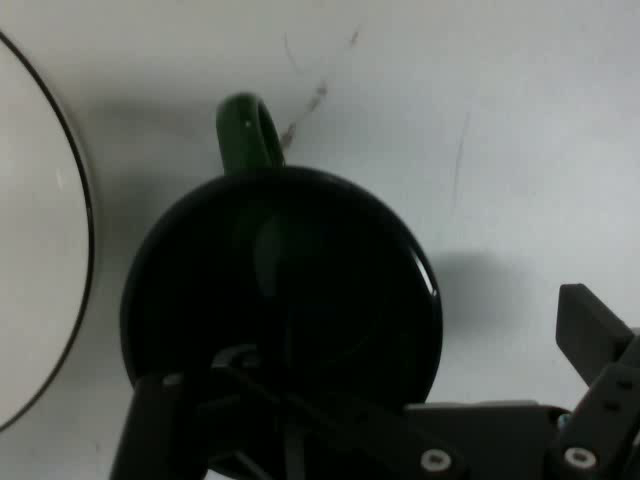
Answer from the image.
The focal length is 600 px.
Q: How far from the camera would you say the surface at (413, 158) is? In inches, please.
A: 9.4 in
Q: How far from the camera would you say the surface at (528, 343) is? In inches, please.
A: 9.7 in
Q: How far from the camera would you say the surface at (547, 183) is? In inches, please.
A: 9.3 in
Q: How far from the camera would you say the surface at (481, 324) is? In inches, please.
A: 9.7 in
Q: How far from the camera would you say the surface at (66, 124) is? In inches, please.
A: 9.2 in
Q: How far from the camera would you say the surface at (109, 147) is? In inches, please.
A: 9.5 in
